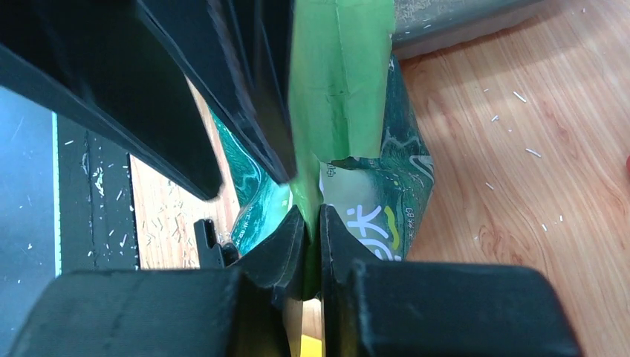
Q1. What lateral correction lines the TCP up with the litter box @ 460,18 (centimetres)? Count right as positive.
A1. 11.5

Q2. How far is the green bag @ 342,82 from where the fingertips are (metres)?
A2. 0.071

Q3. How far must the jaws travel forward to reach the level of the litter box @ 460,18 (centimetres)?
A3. 15.8

